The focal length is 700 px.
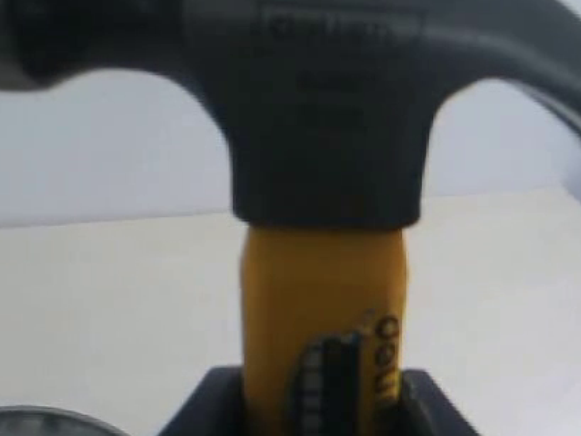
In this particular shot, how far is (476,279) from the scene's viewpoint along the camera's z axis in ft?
2.45

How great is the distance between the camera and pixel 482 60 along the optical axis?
3.30 inches

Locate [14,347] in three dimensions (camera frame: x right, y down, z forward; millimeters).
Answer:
(-188, 88, 486)

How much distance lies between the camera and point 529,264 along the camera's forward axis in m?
0.81

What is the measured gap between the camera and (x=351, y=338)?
9.6cm

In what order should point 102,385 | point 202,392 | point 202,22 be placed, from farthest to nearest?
point 102,385, point 202,392, point 202,22

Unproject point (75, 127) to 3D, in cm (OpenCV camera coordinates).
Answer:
(-15.7, -6.7, 52.4)

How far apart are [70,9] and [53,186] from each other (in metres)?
0.50

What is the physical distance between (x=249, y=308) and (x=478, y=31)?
47mm

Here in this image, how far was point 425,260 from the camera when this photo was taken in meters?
0.74

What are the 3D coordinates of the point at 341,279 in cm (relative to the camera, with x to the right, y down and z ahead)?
(0.7, 0.8, 9.4)

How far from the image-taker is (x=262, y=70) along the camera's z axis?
0.08 m

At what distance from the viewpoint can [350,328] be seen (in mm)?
96

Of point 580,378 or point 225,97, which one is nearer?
point 225,97

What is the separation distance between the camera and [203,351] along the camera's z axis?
0.54 meters

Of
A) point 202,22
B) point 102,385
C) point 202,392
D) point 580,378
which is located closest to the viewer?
point 202,22

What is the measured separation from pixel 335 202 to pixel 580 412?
2.069 feet

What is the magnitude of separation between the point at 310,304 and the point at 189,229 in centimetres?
56.0

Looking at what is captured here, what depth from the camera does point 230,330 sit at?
56.7 centimetres

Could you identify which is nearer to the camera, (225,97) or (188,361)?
(225,97)

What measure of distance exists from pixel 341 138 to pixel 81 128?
1.553ft

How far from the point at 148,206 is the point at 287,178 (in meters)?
0.55

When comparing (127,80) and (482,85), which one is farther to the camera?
(482,85)
